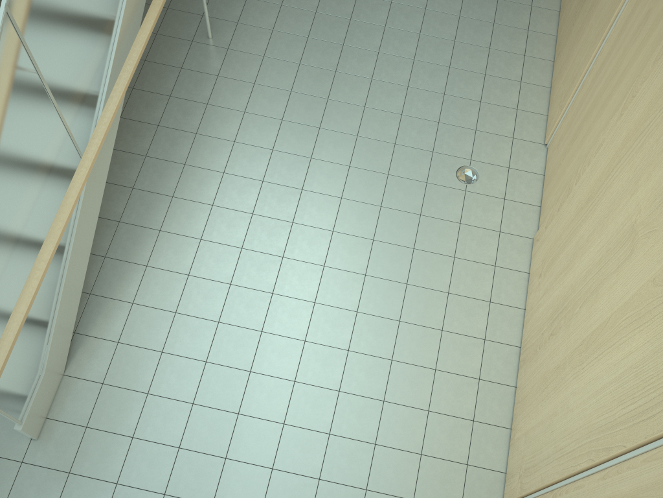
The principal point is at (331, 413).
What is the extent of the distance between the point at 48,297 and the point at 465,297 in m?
2.90

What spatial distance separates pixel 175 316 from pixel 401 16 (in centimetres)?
359

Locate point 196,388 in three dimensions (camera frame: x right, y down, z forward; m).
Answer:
(-0.94, -0.18, 3.85)

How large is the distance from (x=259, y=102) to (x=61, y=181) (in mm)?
2080

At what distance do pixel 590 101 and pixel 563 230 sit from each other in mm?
980

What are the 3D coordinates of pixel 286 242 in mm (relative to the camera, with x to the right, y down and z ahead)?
(-348, -1325, 4250)

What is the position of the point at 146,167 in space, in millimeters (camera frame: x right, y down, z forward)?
(-1483, -1966, 4397)

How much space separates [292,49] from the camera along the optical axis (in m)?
4.86

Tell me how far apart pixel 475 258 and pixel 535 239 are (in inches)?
19.6

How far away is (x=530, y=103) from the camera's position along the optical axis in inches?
189

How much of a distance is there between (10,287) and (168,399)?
1.16m

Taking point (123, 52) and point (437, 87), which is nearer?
point (123, 52)

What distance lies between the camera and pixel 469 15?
5101 mm

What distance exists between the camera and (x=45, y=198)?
10.6 feet

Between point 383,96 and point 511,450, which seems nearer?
point 511,450

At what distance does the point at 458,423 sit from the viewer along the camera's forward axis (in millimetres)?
3863

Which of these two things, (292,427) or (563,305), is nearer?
(563,305)

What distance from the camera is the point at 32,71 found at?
2.88m

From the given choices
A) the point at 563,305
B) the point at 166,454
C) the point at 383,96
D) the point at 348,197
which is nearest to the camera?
the point at 563,305

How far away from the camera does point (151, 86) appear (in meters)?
4.65

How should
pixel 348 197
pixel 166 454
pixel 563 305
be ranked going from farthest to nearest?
1. pixel 348 197
2. pixel 166 454
3. pixel 563 305

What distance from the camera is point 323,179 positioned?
445 centimetres

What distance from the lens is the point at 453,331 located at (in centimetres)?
408
